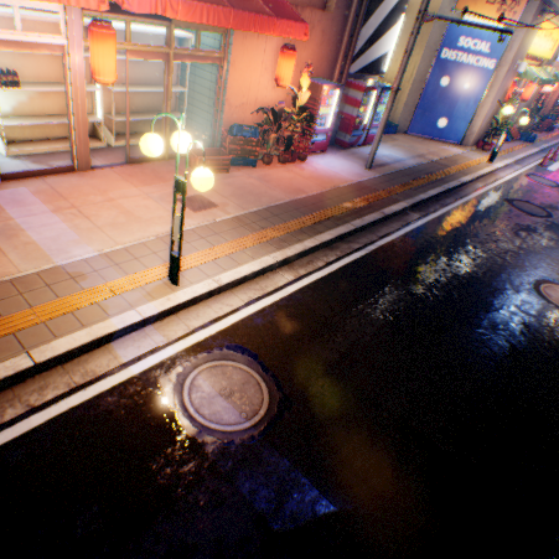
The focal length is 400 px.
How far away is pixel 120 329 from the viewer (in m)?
5.04

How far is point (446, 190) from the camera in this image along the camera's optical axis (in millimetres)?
12984

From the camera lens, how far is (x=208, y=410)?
4.56 m

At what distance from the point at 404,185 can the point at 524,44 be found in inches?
421

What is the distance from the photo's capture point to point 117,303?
212 inches

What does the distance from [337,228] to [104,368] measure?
578 cm

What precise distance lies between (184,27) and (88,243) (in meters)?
5.47

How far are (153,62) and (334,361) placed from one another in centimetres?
913

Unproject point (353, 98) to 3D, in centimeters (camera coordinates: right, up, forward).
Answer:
(247, 604, 1351)

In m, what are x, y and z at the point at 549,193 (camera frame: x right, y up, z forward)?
(10.49, 3.30, 15.94)

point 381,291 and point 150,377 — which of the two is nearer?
point 150,377

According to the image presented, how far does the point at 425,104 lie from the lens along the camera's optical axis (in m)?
17.6

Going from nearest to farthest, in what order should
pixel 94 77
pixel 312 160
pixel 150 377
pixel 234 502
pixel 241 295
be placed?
pixel 234 502
pixel 150 377
pixel 241 295
pixel 94 77
pixel 312 160

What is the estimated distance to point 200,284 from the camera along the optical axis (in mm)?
6130

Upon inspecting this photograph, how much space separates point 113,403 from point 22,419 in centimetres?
88

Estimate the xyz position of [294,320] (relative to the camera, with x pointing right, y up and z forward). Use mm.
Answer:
(226, -653, 6249)

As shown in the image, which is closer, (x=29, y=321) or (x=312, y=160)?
(x=29, y=321)

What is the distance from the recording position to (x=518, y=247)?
10724 mm

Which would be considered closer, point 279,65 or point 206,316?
point 206,316

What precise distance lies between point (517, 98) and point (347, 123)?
1457 cm

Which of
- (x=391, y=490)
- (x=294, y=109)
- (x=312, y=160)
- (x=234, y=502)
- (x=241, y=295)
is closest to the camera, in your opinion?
(x=234, y=502)

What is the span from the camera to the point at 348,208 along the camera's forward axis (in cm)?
990

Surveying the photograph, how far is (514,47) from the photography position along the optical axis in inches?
661
